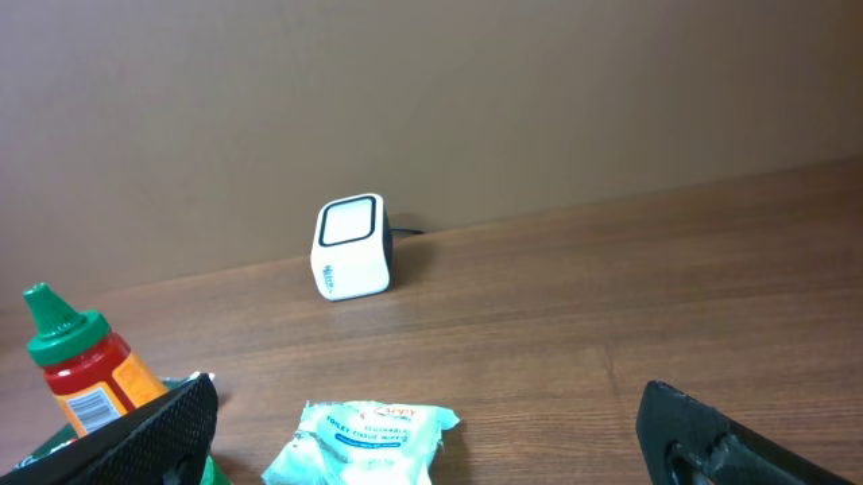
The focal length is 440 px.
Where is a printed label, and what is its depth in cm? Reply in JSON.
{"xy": [91, 406], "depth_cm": 26.4}
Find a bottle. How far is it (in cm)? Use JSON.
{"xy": [100, 379], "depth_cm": 26.4}
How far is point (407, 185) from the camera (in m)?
0.616
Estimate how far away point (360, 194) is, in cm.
63.2
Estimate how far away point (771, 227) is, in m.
0.449
